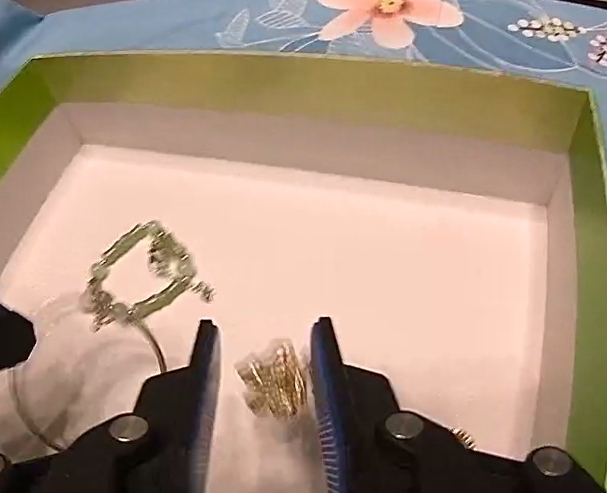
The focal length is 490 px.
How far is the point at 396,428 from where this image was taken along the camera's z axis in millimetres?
81

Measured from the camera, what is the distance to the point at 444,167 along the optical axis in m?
0.211

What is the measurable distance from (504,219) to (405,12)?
186 millimetres

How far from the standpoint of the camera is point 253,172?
9.68 inches

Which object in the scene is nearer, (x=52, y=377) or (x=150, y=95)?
(x=52, y=377)

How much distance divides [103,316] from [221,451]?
0.279 ft

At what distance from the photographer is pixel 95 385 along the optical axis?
0.193m

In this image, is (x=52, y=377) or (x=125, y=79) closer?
(x=52, y=377)

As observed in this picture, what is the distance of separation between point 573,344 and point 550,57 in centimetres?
21.7

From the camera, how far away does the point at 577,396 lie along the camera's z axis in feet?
0.415

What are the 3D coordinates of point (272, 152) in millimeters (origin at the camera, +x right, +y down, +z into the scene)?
(-15, -46, 236)

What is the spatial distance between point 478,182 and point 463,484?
0.557 feet

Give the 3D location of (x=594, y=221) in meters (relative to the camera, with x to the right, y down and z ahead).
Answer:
(0.095, -0.006, 0.140)

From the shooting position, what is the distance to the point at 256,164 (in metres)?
0.247

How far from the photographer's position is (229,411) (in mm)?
182

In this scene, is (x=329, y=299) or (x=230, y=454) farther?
(x=329, y=299)

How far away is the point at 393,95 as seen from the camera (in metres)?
0.187

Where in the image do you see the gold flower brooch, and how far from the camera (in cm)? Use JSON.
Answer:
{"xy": [273, 378], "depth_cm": 17.4}
